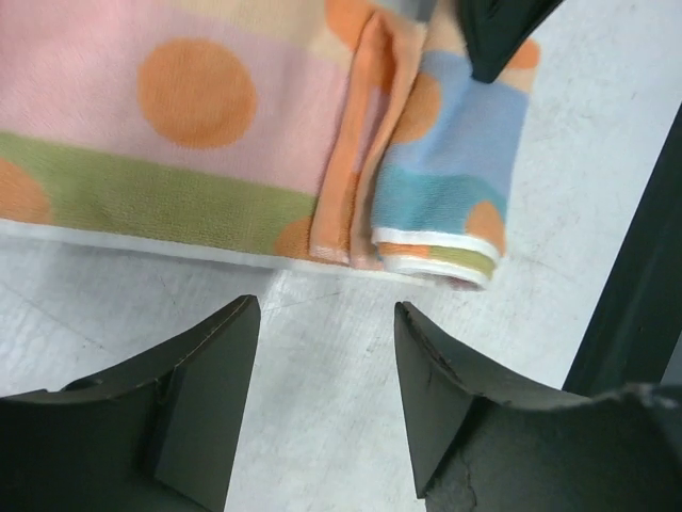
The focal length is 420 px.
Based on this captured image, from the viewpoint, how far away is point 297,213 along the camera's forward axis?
0.200 metres

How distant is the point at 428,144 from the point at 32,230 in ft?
0.538

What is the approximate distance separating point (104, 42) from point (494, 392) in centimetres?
17.6

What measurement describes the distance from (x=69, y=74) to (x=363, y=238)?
0.137m

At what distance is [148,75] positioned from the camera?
16.3 cm

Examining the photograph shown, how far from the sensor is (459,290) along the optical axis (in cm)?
25.2

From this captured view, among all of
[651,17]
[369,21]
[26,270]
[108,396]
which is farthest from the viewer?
[651,17]

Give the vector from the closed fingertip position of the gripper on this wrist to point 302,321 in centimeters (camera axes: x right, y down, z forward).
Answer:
(-1.3, 1.3, 6.2)

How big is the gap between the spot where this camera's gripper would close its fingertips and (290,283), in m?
0.059

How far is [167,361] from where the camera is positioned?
0.089m

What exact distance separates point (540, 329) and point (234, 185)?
23.6 centimetres

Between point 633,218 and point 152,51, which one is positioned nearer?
point 152,51

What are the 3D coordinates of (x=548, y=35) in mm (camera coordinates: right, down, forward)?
(128, -137, 253)

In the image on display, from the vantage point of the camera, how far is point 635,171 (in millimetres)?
316

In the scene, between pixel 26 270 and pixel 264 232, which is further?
pixel 264 232

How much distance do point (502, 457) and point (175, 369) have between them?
2.44 inches

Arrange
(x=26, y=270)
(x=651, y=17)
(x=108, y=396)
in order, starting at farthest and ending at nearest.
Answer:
1. (x=651, y=17)
2. (x=26, y=270)
3. (x=108, y=396)

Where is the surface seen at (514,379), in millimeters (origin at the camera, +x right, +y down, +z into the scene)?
(34, 23, 81)

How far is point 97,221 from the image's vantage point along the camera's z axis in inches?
6.45

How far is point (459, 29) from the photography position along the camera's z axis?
192 mm

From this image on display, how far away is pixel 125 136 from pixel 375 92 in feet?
0.369

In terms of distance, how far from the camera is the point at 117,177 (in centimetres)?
16.5

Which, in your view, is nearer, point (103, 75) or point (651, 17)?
point (103, 75)

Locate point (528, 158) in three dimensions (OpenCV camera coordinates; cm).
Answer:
(11.9, -6.5, 26.3)

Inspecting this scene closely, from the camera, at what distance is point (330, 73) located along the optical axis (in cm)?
19.6

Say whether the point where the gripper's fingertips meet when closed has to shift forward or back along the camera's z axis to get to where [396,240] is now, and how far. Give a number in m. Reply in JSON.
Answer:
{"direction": "forward", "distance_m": 0.033}

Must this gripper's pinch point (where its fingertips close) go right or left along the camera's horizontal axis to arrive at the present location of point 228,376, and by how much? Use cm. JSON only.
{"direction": "left", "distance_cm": 2.5}
